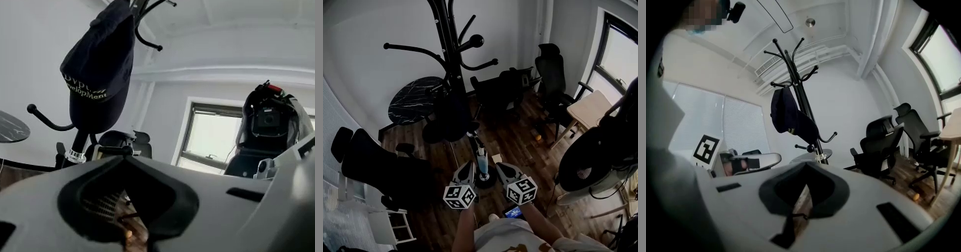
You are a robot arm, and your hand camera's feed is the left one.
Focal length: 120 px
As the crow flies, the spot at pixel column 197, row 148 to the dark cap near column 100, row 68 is 2.1 meters.
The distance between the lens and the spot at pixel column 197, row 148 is 2.0 meters.
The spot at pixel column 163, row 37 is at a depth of 2.1 meters.
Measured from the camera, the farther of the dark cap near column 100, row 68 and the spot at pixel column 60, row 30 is the spot at pixel column 60, row 30.
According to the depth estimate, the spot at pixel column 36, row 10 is 0.4 meters from the camera.
